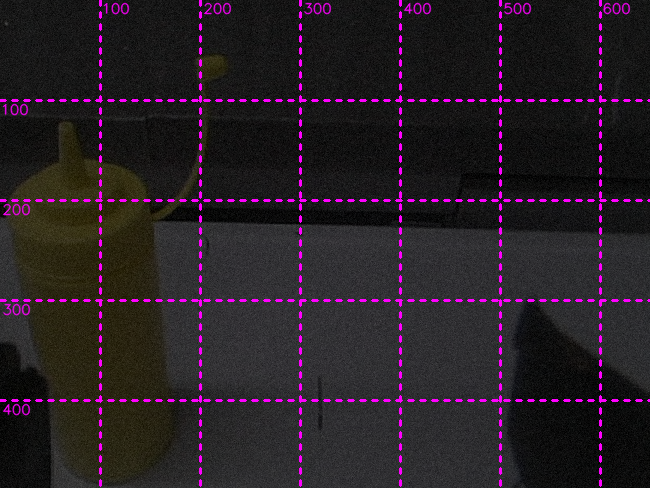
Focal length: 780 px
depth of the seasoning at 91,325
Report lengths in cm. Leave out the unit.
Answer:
33.8
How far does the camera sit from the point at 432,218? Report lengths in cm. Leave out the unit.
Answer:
60.0
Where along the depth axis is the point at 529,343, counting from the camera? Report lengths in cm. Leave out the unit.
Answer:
11.2
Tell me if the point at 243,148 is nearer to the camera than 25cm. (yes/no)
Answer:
No.
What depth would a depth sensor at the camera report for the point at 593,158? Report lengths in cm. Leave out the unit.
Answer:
55.3
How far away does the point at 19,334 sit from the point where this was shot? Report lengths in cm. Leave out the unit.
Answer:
48.8
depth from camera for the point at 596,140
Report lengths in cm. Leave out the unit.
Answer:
54.4
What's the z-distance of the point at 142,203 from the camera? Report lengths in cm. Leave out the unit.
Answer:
33.3
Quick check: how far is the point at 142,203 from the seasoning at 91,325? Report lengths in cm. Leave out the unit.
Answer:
5.8
